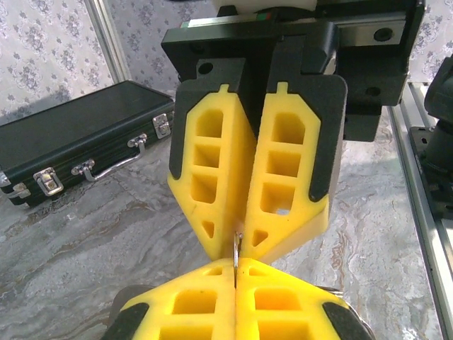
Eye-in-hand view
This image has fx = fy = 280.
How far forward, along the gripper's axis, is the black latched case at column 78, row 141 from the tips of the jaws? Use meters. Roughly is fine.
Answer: Approx. 0.32 meters.
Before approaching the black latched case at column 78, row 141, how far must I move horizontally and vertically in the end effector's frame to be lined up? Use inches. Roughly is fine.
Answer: 9 inches left / 3 inches down.
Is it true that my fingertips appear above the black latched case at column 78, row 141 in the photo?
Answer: No.
